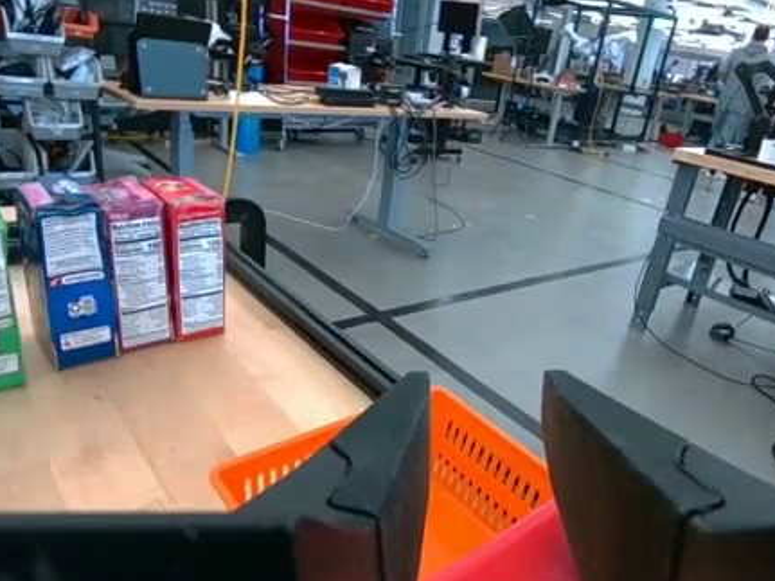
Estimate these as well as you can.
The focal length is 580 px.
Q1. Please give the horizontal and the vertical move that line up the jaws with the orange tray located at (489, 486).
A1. 2.6 cm to the right; 16.9 cm down

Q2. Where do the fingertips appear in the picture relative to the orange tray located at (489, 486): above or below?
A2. above

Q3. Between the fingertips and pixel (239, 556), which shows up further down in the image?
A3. pixel (239, 556)

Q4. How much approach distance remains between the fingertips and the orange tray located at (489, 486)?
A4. around 18.4 cm

